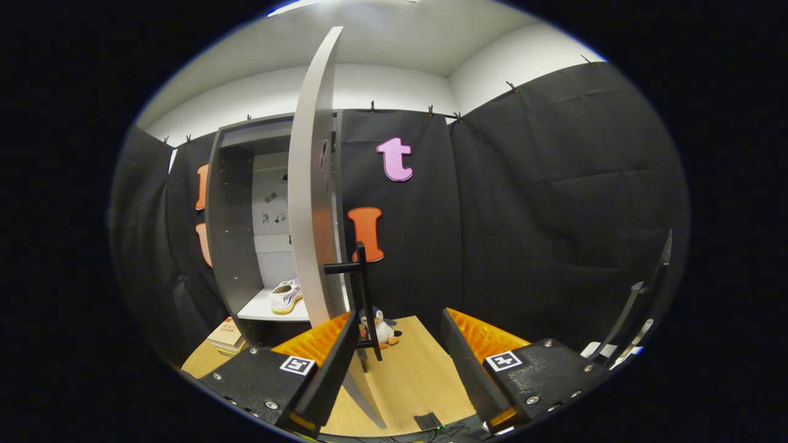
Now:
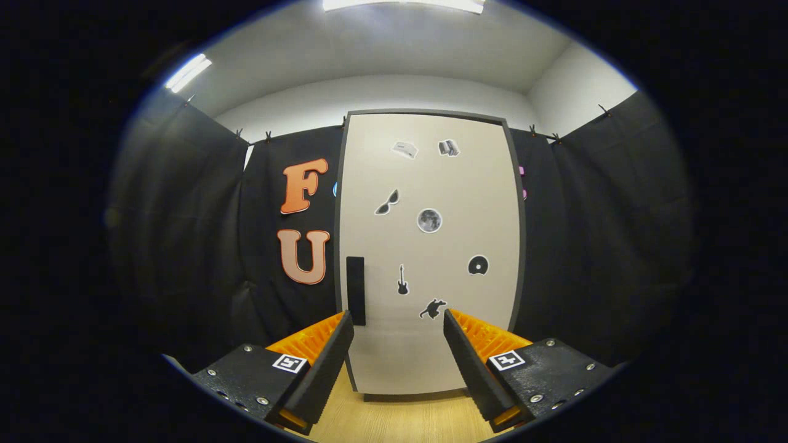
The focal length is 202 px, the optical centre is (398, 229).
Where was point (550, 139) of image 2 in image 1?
[450, 118]
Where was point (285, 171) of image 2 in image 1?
[199, 170]
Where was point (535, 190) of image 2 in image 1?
[422, 168]
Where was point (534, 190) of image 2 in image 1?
[421, 168]
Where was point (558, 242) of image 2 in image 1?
[451, 216]
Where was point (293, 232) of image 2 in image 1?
[205, 225]
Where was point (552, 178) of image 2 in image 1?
[446, 155]
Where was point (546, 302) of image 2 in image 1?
[446, 274]
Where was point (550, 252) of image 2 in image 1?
[442, 226]
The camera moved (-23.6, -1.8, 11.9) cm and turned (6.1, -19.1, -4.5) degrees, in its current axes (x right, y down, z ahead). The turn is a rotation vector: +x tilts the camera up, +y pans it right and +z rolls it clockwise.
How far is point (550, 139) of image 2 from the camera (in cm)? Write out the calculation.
Same point in image 1: (450, 118)
Lens distortion: too large to triangulate
Depth ≈ 99.6 cm
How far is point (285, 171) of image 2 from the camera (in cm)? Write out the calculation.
Same point in image 1: (199, 170)
Lens distortion: too large to triangulate
Depth ≈ 93.1 cm
